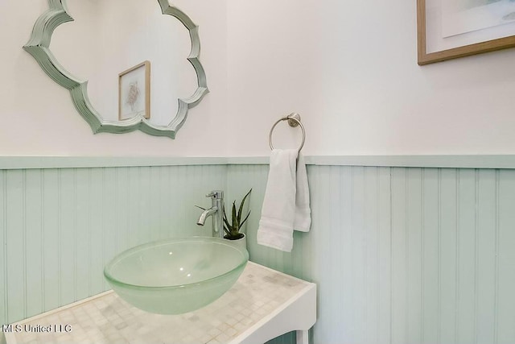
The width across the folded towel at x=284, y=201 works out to 148 mm.
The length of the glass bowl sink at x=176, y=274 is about 424 mm.
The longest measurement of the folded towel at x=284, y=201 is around 334 mm.
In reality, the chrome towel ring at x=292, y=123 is 133 mm wide.
